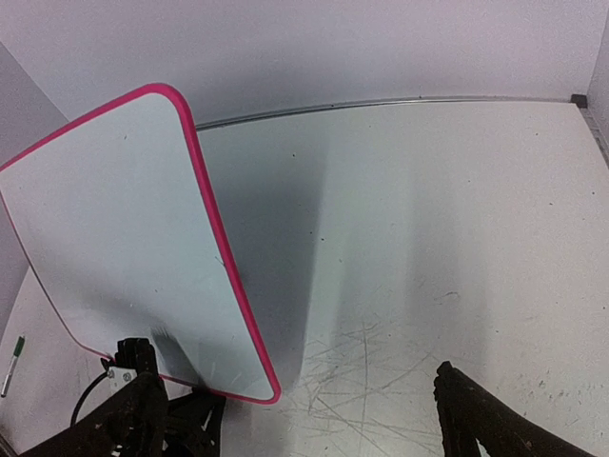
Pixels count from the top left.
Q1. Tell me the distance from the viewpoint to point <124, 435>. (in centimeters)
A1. It's 6.8 cm away.

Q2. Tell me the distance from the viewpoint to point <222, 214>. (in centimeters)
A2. It's 46.9 cm away.

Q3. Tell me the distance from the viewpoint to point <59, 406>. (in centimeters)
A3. It's 37.4 cm away.

